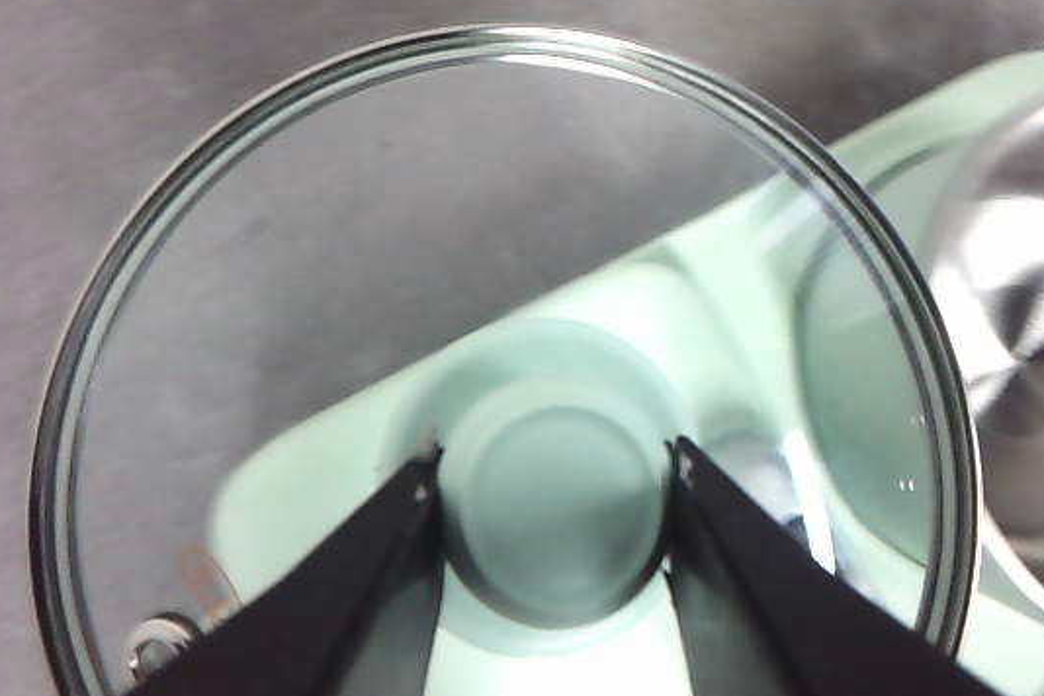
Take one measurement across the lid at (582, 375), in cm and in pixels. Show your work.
Real size ≈ 14.8 cm
Opposite edges: (51, 375), (955, 375)
Apparent size = 955 − 51 = 904 px
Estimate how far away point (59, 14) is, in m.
0.350
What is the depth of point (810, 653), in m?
0.073
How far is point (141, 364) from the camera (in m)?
0.333
